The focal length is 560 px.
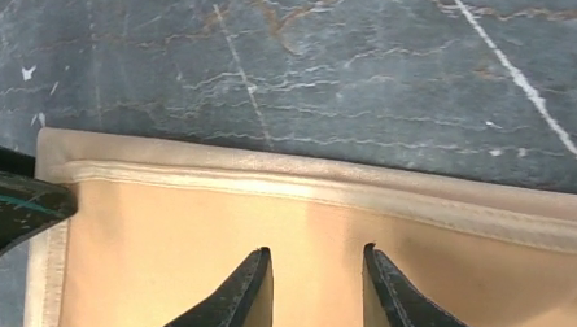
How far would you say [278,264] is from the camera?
19.3 cm

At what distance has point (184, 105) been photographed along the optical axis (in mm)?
223

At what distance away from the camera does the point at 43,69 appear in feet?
0.901

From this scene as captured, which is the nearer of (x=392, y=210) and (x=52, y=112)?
(x=392, y=210)

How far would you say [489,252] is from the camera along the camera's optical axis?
151 millimetres

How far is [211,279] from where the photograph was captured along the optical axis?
210 mm

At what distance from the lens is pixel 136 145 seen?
232 mm

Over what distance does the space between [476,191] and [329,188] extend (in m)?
0.047

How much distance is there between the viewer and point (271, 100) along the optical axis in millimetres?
199

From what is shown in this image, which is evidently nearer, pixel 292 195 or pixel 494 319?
pixel 494 319

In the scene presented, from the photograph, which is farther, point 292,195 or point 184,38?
point 184,38

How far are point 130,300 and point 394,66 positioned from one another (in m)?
0.144

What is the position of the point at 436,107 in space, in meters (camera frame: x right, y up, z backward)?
(0.044, 0.017, -0.165)

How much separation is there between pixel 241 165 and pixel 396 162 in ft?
0.189

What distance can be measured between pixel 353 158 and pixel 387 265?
0.192 ft

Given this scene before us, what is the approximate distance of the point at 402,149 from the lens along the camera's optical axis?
0.560 ft

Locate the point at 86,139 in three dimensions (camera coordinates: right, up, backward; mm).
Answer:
(-87, 10, -250)

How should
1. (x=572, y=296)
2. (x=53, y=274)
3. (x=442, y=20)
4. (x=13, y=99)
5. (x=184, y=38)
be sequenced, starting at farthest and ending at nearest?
(x=13, y=99) > (x=53, y=274) > (x=184, y=38) > (x=442, y=20) > (x=572, y=296)

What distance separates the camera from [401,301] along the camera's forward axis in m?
0.101

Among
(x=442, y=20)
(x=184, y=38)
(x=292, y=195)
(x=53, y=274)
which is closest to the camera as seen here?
(x=442, y=20)

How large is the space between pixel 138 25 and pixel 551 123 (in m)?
0.166

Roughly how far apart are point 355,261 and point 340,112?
4.8 cm

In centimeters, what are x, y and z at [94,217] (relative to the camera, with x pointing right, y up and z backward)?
(-8.3, -2.3, -24.6)
